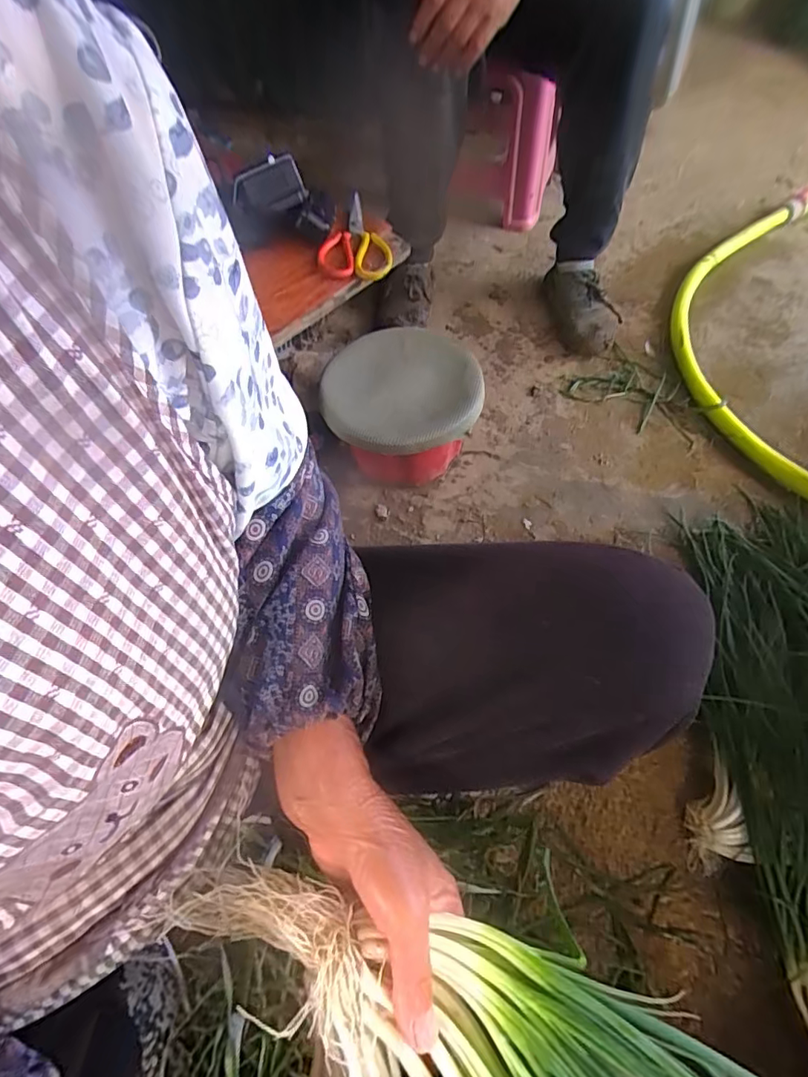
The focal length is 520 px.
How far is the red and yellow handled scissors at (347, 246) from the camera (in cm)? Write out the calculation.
Opposite edges: (354, 193), (354, 277)
Actual size across the line of sight ≈ 11.9 cm
Size in pixels = 277 − 193 = 84 px
Depth = focal length × actual size / size in pixels = 520 × 11.9 / 84 = 73.7 cm
